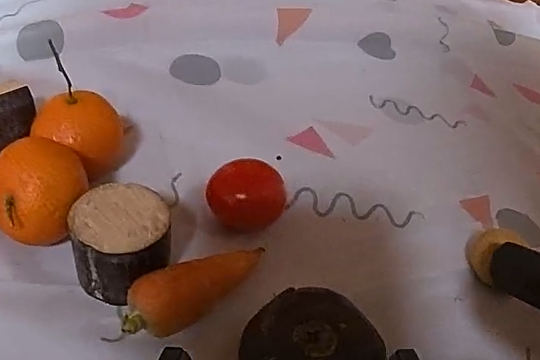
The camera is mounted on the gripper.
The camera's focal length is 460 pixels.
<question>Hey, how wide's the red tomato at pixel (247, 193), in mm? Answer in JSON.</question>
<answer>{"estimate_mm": 30}</answer>
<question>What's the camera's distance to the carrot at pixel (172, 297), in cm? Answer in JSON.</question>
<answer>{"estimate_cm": 13.3}</answer>
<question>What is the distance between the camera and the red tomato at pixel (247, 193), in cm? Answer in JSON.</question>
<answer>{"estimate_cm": 17.0}</answer>
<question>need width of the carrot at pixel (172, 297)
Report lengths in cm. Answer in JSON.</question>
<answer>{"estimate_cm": 1.8}</answer>
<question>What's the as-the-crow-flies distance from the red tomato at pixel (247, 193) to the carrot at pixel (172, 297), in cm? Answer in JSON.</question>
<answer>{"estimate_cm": 5.4}</answer>
